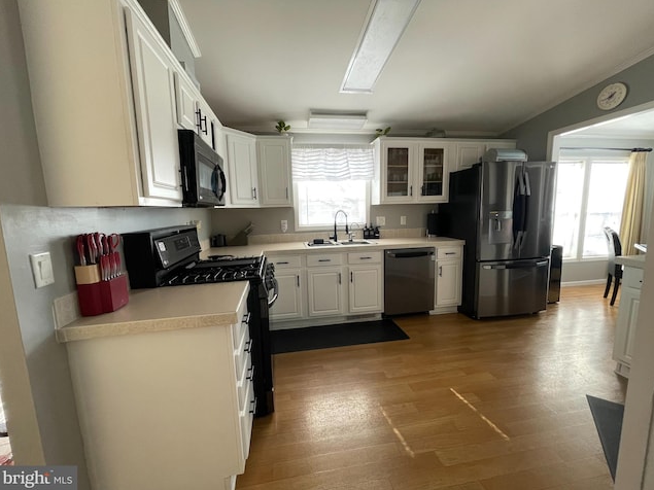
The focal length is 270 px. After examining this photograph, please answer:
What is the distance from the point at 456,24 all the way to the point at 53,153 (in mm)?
2622

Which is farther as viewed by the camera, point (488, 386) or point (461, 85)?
point (461, 85)

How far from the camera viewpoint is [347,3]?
174 cm

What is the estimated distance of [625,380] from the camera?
202 cm

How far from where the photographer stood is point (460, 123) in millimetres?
3635

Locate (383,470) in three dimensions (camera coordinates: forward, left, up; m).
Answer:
(1.38, -0.29, -1.17)

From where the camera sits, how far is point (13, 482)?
88cm

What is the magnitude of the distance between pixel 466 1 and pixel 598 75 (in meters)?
2.07

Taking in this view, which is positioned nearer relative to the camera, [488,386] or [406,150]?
[488,386]

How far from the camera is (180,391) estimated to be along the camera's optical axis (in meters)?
1.13

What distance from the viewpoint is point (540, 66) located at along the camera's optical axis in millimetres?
2618

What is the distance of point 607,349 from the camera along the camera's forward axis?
2.45 m

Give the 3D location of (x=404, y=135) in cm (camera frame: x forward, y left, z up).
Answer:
(378, -109, 155)

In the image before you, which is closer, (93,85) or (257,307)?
(93,85)

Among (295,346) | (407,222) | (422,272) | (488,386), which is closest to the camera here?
(488,386)

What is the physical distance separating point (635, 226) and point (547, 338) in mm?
3063

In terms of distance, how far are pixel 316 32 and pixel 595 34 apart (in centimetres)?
238

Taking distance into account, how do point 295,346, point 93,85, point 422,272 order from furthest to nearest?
point 422,272
point 295,346
point 93,85

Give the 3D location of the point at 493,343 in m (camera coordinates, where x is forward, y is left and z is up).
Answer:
(2.63, -1.64, -0.97)

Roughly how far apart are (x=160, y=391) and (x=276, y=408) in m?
0.94

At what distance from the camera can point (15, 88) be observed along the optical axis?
876 millimetres

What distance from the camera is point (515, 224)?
119 inches

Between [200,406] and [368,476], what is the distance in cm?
92
